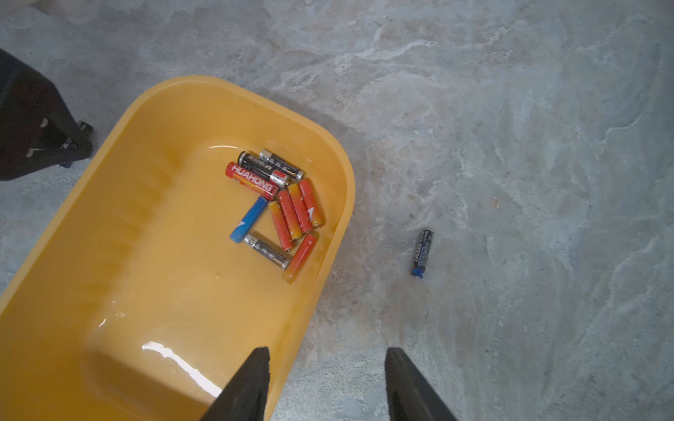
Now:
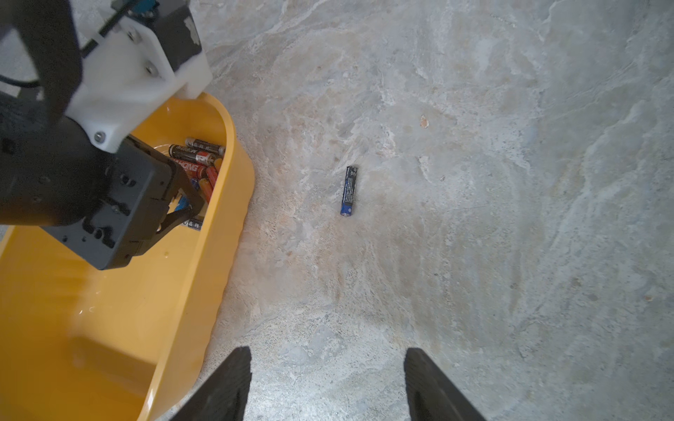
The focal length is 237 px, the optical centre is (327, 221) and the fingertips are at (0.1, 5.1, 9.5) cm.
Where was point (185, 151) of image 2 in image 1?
[259, 164]
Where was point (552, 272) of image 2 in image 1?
[576, 366]
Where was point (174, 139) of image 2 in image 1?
[246, 145]
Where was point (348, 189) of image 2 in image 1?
[424, 253]
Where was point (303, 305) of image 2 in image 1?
[363, 358]
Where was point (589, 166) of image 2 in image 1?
[615, 281]
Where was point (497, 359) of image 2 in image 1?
out of view
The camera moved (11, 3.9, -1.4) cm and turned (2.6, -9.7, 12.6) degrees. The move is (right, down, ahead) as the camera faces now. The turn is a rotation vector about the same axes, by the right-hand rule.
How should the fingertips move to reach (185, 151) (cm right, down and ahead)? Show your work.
Same point in image 1: (259, 164)
Lens distortion: small
Corrected for the turn = (259, 164) rotated by (-2.6, 9.7, -12.6) degrees = (292, 188)
Shift in x = 292 − 185 = 107 px
Pixels from centre = 292 − 327 = -35 px
Depth = (focal length × move right − pixels from centre × move ahead) ÷ shift = (237 × 11 − (-35) × (-1.4)) ÷ 107 = (2607 − 49) ÷ 107 = 2558 ÷ 107 = 23.9 cm
Right of the camera ≈ -14.3 cm
Down from the camera ≈ -6.7 cm
Offset = (right, down, depth) − fingertips = (-14.3, -6.7, 23.9) − (0.1, 5.1, 9.5) = (-14.4, -11.8, 14.4) cm
Between the fingers? no
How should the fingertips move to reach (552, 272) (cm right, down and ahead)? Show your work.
Same point in image 1: (576, 366)
Lens distortion: small
Corrected for the turn = (576, 366) rotated by (-2.6, 9.7, -12.6) degrees = (728, 340)
Shift in x = 728 − 552 = 176 px
Pixels from centre = 728 − 327 = 401 px
Depth = (focal length × move right − pixels from centre × move ahead) ÷ shift = (237 × 11 − 401 × (-1.4)) ÷ 176 = (2607 − (-561.4)) ÷ 176 = 3168.4 ÷ 176 = 18.0 cm
Right of the camera ≈ 17.2 cm
Down from the camera ≈ 3.5 cm
Offset = (right, down, depth) − fingertips = (17.2, 3.5, 18.0) − (0.1, 5.1, 9.5) = (17.1, -1.6, 8.5) cm
Between the fingers? no
